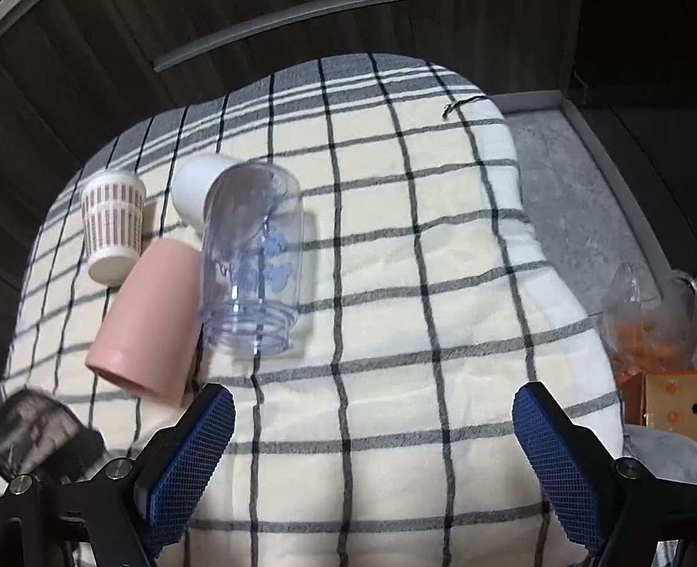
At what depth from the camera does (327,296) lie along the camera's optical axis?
27.4 cm

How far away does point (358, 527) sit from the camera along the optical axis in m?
0.196

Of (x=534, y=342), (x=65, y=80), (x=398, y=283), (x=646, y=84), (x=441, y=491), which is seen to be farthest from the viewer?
(x=65, y=80)

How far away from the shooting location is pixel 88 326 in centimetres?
31.6

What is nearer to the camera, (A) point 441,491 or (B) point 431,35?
(A) point 441,491

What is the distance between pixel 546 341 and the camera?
22.2 centimetres

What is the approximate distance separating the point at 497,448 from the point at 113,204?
0.362 meters

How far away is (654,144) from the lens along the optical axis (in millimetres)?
544

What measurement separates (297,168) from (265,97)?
0.144m

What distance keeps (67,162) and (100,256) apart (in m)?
0.903

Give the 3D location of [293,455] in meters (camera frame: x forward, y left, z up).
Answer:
(0.226, 0.035, -0.108)

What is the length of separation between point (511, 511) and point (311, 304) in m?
0.190

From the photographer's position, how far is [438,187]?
0.974 feet

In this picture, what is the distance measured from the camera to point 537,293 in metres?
0.238

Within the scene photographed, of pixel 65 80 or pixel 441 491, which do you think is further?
pixel 65 80

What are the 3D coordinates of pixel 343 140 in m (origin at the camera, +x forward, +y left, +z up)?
(0.346, 0.005, 0.132)

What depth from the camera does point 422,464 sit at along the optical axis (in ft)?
0.678
